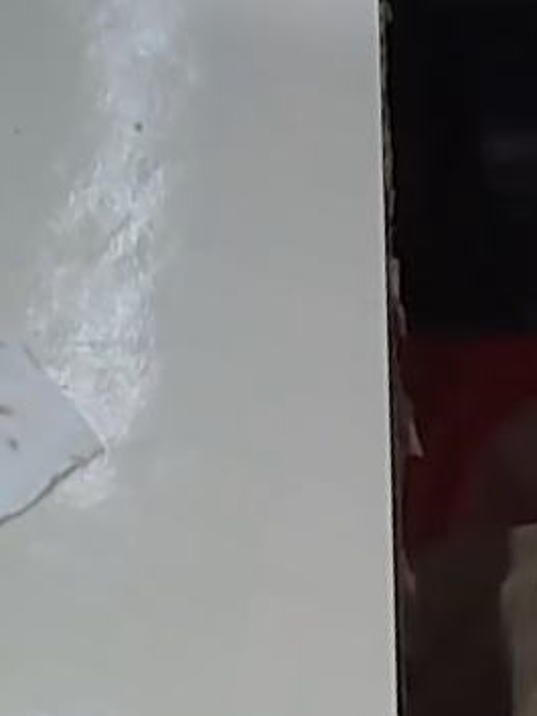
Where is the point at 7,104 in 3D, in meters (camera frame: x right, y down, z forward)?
(-0.065, -0.063, 0.308)

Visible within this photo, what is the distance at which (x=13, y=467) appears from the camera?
0.741 ft

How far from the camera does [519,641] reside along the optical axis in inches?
13.44

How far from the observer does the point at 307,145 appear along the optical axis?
280mm

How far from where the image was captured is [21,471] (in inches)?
8.88

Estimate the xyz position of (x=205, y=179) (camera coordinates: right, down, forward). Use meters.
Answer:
(-0.014, -0.042, 0.286)

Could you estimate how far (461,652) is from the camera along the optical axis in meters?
0.349

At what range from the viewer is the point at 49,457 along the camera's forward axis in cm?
22.7

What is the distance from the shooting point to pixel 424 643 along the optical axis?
0.351 m

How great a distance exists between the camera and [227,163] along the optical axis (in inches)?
11.24

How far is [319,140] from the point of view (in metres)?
0.280
